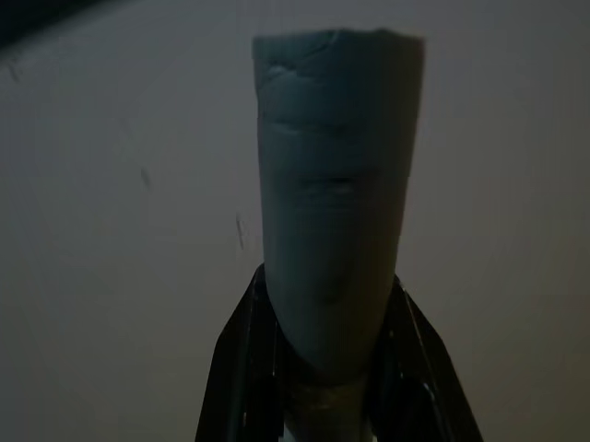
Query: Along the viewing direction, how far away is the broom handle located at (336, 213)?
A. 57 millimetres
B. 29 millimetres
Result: A
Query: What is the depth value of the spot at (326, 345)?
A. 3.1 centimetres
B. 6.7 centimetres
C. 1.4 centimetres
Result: B
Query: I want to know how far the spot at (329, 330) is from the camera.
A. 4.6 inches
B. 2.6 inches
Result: B
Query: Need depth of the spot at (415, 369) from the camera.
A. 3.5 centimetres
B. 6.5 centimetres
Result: B
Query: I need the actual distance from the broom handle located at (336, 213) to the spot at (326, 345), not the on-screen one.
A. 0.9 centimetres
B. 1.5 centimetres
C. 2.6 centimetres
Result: C
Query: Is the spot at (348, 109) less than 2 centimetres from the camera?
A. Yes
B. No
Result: B
